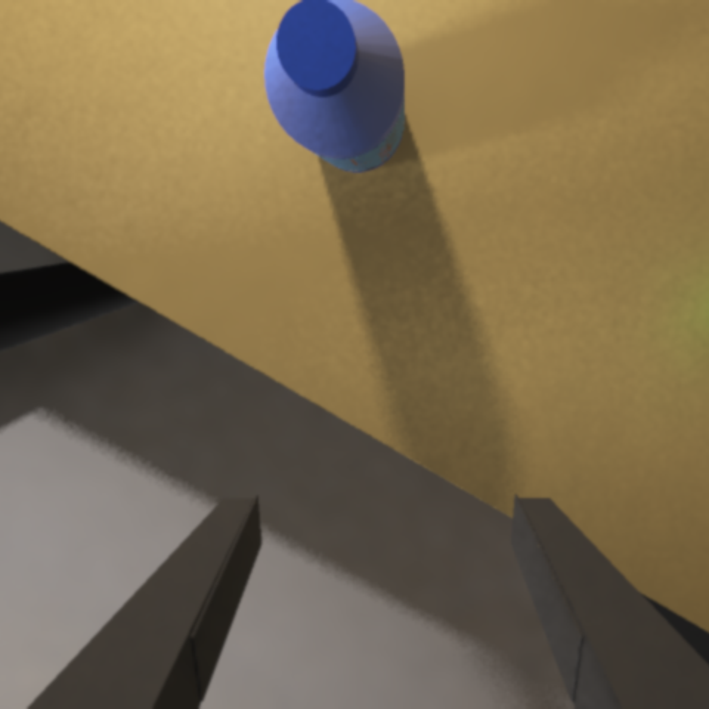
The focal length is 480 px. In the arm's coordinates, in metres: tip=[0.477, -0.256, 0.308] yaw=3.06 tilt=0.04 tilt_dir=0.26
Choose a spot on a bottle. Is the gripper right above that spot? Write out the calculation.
Bottle: pixel (325, 71)
Spot straight below the gripper: (398, 305)
Gap right in the image ≈ -0.025 m
Gap up in the image ≈ 0.123 m
Image right, in the arm's axes = (cos(yaw), sin(yaw)) = (cos(3.06), sin(3.06)) = (-0.997, 0.082)
Image up, in the arm's axes = (-sin(yaw), cos(yaw)) = (-0.082, -0.997)
Move = gap right × image right + gap up × image up = -0.025 × (-0.997, 0.082) + 0.123 × (-0.082, -0.997) = (0.015, -0.125) m
Goal = tip + move = (0.477, -0.256) + (0.015, -0.125) = (0.492, -0.381) m
Distance to move = √(0.015² + (-0.125)²) = 0.126 m
Lined up (within 0.02 m)? 0.126 ≥ 0.02, so no
